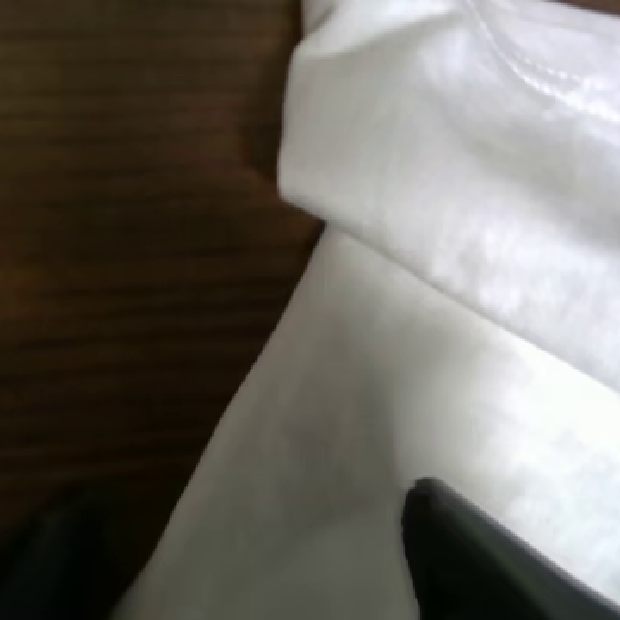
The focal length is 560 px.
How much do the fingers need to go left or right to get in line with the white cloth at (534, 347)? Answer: Right: 2.3 inches
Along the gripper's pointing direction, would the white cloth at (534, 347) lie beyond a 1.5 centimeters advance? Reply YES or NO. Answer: YES
